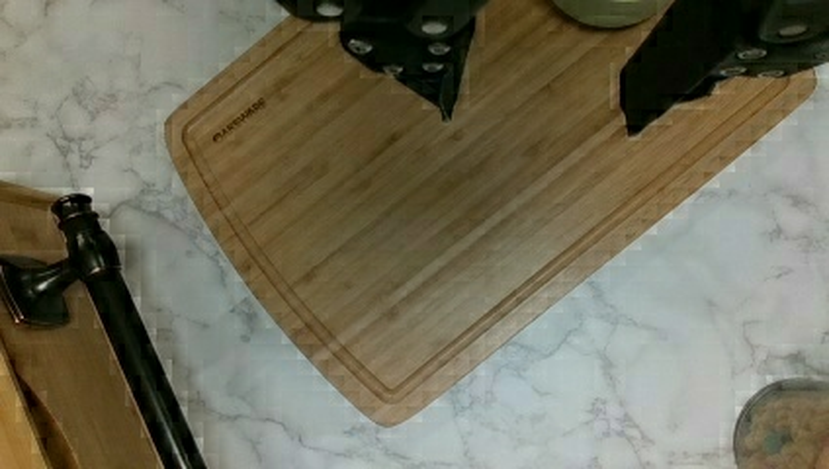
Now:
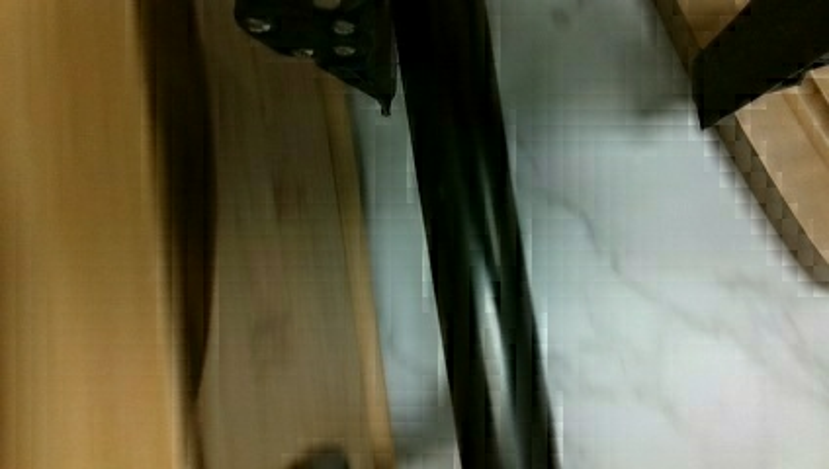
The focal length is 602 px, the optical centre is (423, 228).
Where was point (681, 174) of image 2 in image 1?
[315, 390]
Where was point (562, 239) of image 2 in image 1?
[274, 437]
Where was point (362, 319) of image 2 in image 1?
out of view
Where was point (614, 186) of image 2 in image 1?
[290, 404]
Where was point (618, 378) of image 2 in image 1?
out of view
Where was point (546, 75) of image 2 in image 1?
[245, 362]
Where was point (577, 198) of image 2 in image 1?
[275, 415]
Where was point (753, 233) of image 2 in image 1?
[352, 407]
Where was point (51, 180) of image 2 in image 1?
out of view
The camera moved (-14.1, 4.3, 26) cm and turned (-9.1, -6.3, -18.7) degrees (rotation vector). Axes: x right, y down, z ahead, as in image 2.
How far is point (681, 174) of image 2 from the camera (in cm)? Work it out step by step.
Match in image 1: (315, 390)
Lens distortion: small
Without the rotation = (315, 390) rotated by (9.1, 6.3, 18.7) degrees = (354, 260)
Parallax in x = 354 − 681 = -327 px
Pixels from centre = 354 − 423 = -69 px
Depth = (focal length × move right − pixels from centre × move ahead) ÷ parallax = (602 × (-14.1) − (-69) × 26) ÷ (-327) = (-8488.2 − (-1794)) ÷ (-327) = -6694.2 ÷ (-327) = 20.5 cm
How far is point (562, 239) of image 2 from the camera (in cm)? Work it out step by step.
Match in image 1: (274, 437)
Lens distortion: small
Without the rotation = (274, 437) rotated by (9.1, 6.3, 18.7) degrees = (305, 288)
Parallax in x = 305 − 562 = -257 px
Pixels from centre = 305 − 423 = -118 px
Depth = (focal length × move right − pixels from centre × move ahead) ÷ parallax = (602 × (-14.1) − (-118) × 26) ÷ (-257) = (-8488.2 − (-3068)) ÷ (-257) = -5420.2 ÷ (-257) = 21.1 cm
